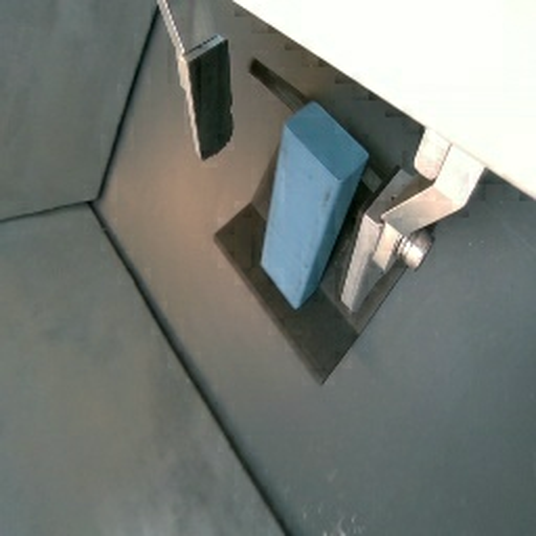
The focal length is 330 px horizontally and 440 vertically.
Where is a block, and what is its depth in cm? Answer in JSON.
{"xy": [321, 166], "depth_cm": 16.1}
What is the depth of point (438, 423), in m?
0.220
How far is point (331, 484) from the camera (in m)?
0.266
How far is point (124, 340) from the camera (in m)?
0.343
